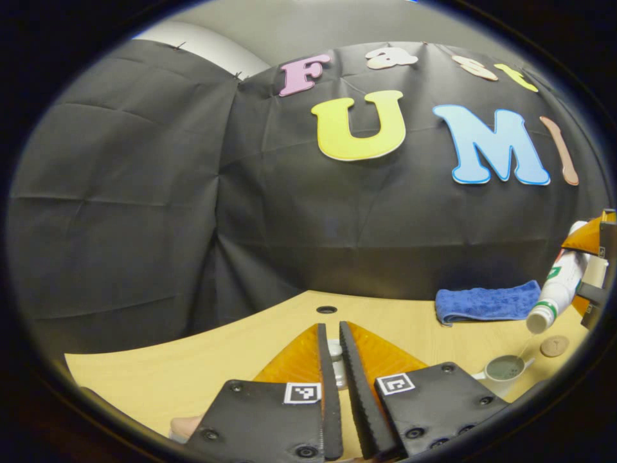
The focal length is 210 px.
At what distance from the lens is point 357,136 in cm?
62.4

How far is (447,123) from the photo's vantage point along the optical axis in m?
0.468

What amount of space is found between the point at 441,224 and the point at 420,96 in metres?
0.533

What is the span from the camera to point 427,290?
1.816 feet

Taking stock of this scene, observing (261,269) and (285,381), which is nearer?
(285,381)

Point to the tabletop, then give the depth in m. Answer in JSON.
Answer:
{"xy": [185, 373], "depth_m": 0.209}

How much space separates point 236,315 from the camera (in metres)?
0.841

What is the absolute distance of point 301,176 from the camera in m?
0.710

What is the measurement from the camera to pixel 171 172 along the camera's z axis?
0.632 meters

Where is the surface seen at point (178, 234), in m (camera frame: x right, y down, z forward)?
(-0.491, 0.010, 0.670)

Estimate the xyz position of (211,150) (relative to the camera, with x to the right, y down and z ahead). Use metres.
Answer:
(-0.446, -0.424, 0.805)

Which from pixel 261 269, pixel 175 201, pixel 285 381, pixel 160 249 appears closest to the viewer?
pixel 285 381

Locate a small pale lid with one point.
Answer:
(335,356)

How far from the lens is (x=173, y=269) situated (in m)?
0.633

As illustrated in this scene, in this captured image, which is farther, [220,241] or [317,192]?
[220,241]

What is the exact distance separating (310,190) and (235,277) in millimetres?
528

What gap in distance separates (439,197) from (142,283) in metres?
1.003

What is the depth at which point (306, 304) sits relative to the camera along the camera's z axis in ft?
2.052

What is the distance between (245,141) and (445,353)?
1.075 metres

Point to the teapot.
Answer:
(503, 369)
